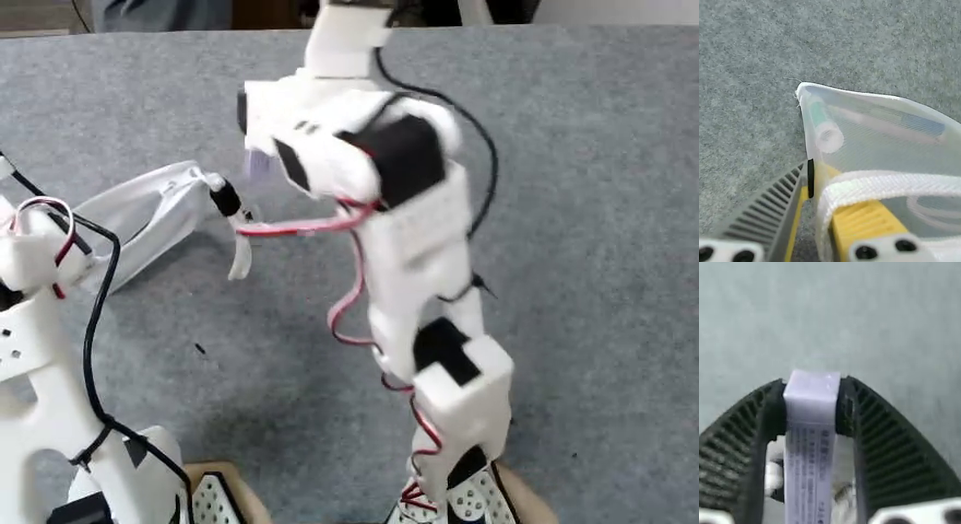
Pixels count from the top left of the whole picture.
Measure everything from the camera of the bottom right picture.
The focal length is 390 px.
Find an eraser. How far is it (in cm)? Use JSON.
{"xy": [811, 463], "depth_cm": 14.1}
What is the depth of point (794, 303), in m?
0.44
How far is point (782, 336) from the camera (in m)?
0.43
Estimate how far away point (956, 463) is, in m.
0.32
